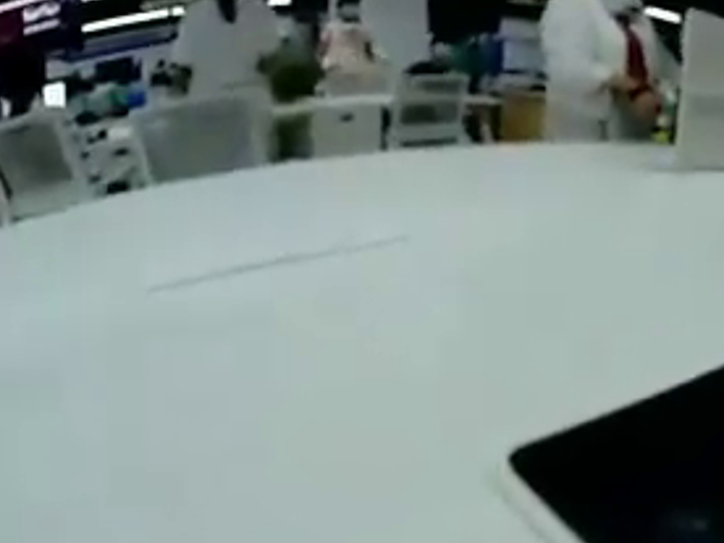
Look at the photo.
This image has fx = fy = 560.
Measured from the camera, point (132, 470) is 0.289 meters away.
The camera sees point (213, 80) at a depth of 2.317 meters.
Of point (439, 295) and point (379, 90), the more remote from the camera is point (379, 90).
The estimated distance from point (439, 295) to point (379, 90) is 3.852 meters.
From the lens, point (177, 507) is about 0.260 meters away.
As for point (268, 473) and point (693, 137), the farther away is point (693, 137).
